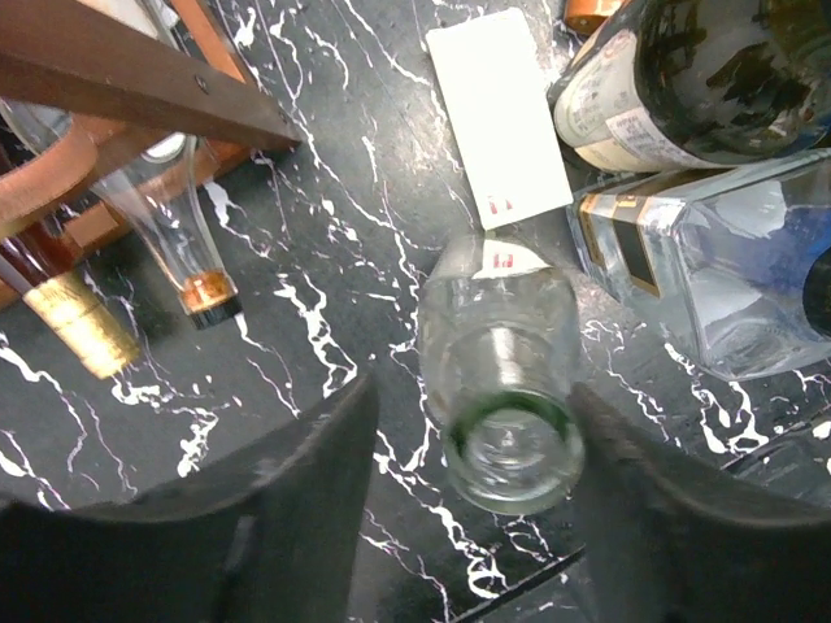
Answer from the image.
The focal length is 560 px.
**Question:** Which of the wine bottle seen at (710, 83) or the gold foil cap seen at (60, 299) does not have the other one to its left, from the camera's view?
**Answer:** the gold foil cap

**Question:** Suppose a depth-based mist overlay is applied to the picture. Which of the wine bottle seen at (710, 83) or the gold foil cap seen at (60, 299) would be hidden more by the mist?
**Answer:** the gold foil cap

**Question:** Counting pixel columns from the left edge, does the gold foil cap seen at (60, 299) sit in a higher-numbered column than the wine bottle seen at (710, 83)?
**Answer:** no

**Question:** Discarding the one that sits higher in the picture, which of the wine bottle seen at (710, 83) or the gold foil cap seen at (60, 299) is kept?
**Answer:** the gold foil cap

